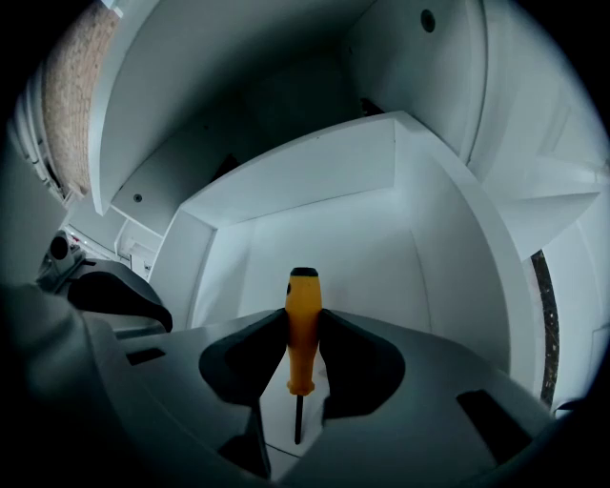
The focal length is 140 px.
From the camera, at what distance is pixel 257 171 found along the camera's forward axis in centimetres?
14.3

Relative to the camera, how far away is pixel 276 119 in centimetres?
46.1

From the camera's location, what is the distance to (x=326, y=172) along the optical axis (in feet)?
0.461

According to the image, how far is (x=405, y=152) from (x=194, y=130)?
42.1 centimetres

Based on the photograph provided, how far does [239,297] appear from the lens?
0.546 ft

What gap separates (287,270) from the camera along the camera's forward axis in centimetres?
15.7

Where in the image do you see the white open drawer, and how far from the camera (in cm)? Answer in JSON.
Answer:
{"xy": [286, 186], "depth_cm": 16.0}

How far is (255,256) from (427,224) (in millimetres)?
186

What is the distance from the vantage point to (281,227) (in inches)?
7.42

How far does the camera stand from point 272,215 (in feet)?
0.676

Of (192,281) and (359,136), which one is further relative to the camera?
(192,281)

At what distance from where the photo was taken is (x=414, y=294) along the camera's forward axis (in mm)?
99

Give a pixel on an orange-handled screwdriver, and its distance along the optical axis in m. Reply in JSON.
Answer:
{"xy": [302, 319], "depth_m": 0.096}

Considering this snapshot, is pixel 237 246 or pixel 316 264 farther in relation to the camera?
pixel 237 246

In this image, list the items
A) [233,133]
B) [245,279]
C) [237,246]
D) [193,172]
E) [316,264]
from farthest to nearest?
1. [233,133]
2. [193,172]
3. [237,246]
4. [245,279]
5. [316,264]

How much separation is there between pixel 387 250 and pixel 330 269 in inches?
2.26

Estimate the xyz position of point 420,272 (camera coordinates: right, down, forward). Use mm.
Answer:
(100, 26, 103)

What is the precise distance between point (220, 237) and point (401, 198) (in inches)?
10.98

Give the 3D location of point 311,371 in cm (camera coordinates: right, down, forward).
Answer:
(0.6, 11.1, 9.9)
